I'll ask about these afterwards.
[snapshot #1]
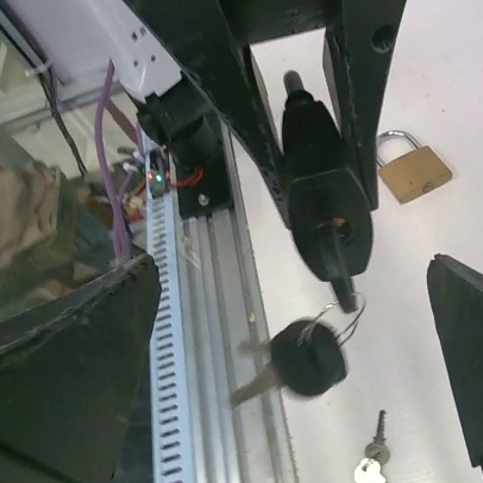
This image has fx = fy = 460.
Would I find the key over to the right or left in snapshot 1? right
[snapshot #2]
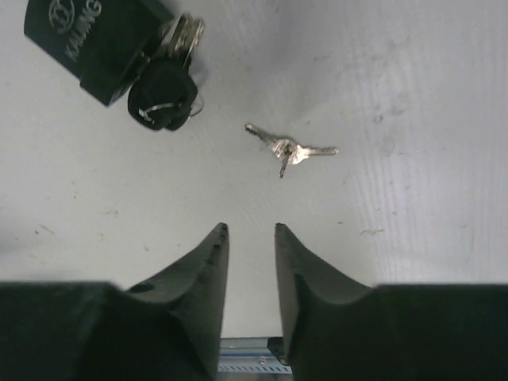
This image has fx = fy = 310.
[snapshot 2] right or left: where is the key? left
